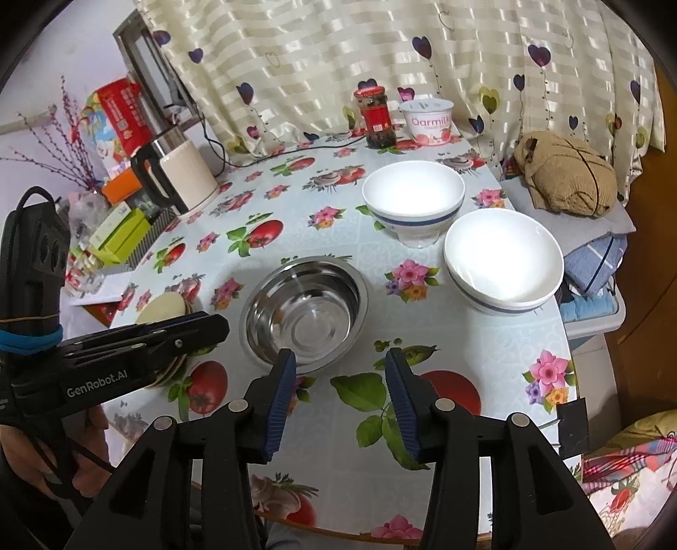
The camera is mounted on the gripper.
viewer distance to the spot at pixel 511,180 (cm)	52.9
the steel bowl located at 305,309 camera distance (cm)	28.3
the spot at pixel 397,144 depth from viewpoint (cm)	49.6
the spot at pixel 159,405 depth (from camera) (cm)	25.5
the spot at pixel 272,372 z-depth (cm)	9.6
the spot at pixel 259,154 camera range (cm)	68.7
